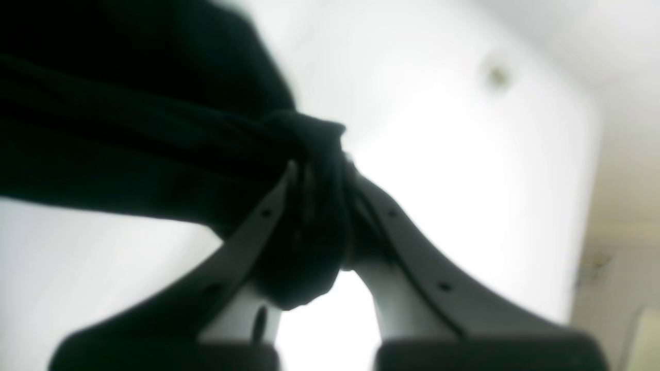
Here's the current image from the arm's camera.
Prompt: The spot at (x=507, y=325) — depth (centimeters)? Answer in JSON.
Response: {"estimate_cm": 4.8}

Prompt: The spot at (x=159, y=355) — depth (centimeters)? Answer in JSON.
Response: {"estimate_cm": 3.8}

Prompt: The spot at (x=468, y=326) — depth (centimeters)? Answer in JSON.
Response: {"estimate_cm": 4.7}

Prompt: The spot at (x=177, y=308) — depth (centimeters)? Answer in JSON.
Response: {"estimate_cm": 5.2}

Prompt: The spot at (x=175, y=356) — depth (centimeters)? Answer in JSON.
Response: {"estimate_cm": 3.8}

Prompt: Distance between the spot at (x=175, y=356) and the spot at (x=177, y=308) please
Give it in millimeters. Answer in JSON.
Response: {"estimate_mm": 16}

